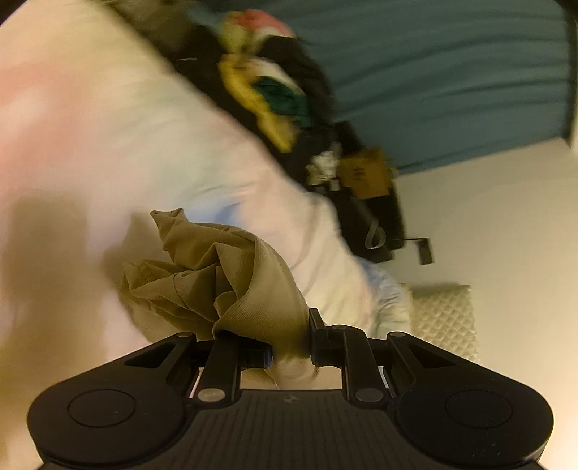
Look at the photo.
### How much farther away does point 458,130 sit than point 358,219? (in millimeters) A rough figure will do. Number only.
215

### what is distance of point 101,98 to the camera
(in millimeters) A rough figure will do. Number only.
272

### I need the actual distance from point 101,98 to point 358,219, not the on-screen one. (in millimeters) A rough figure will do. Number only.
1160

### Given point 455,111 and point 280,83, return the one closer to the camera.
point 280,83

